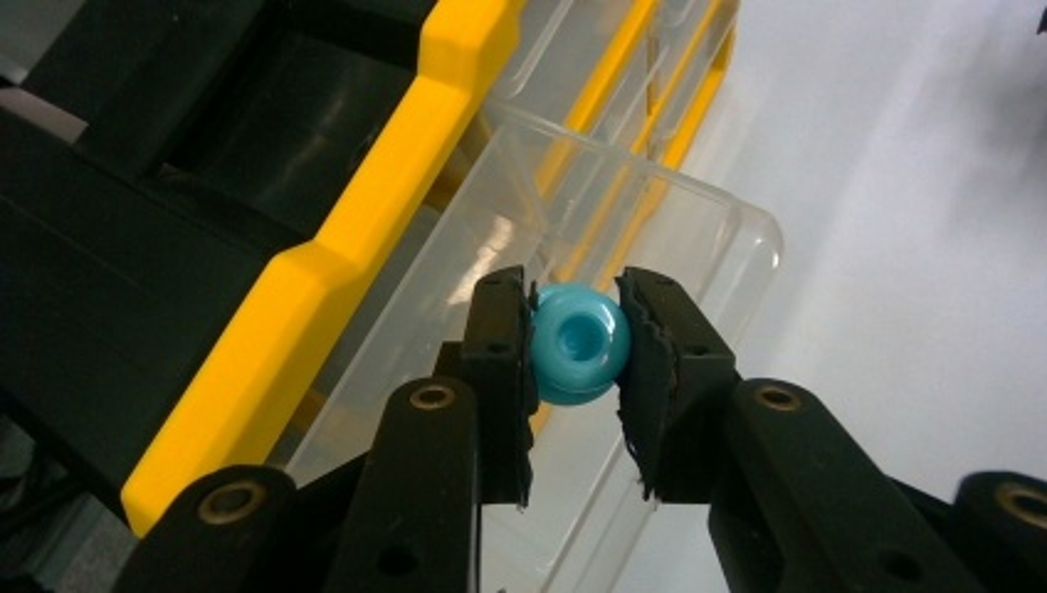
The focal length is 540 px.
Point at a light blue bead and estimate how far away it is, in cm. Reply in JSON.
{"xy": [579, 339], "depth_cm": 9.9}
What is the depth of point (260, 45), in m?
0.15
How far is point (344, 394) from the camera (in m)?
0.14
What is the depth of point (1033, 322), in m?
0.36
